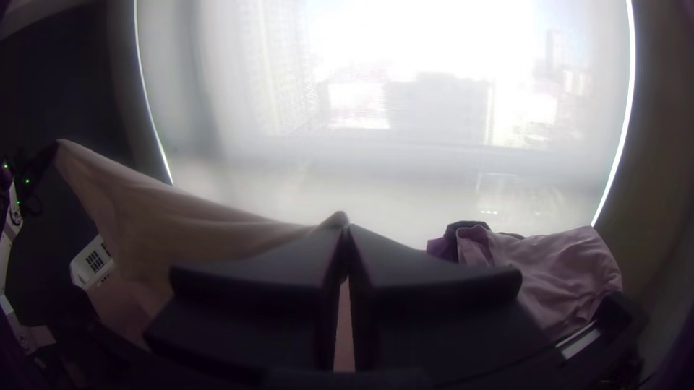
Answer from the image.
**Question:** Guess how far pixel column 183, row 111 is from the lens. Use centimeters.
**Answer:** About 78.8 cm

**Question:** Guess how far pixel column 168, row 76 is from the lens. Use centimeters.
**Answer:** About 74.1 cm

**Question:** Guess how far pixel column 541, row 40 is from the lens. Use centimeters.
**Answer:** About 39.1 cm

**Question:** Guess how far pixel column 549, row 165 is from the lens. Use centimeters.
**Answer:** About 52.1 cm

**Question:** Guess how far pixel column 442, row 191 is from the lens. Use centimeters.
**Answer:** About 64.6 cm

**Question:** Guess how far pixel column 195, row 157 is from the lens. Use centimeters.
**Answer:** About 87.1 cm

